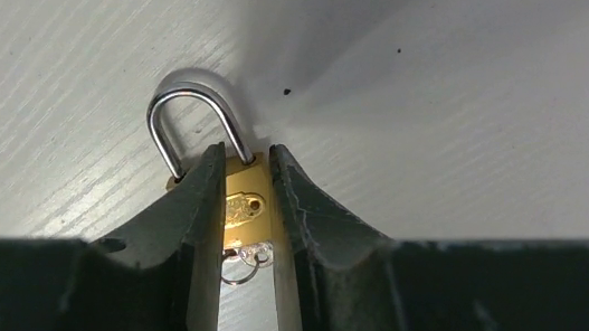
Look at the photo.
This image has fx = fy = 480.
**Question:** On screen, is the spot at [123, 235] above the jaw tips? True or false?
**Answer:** false

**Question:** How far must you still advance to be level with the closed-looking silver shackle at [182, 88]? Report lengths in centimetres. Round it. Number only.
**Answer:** 2

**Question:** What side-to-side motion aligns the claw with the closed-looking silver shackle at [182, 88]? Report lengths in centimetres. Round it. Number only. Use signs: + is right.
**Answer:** -2

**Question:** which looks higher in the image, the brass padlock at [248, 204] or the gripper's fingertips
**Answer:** the gripper's fingertips

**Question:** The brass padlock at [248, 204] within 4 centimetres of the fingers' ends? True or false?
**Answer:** true

